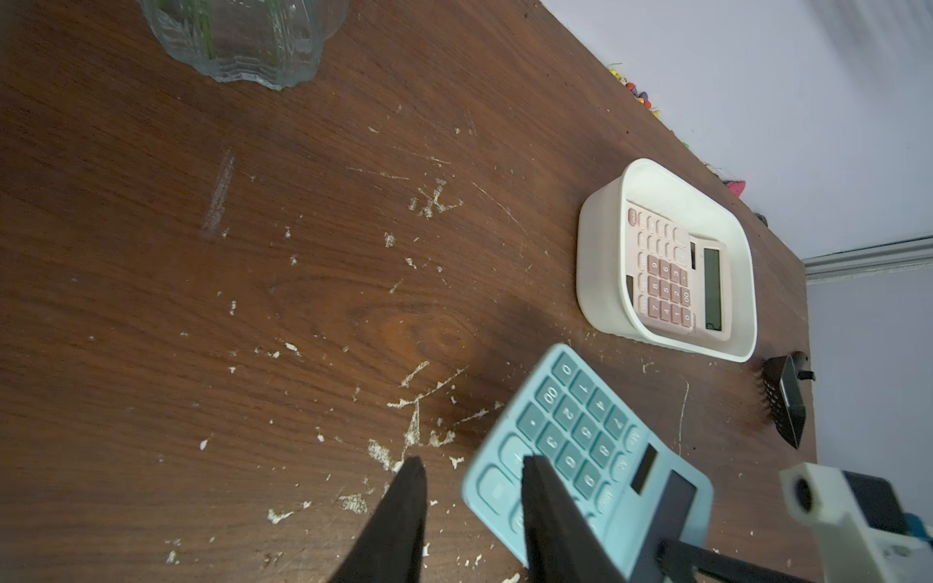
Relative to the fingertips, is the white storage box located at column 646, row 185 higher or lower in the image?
higher
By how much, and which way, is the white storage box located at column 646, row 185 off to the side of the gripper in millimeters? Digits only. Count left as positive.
-185
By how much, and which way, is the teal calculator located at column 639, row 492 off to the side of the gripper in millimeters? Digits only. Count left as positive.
-110
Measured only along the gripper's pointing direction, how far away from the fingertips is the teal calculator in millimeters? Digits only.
71
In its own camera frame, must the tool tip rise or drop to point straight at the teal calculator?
down
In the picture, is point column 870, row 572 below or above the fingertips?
below
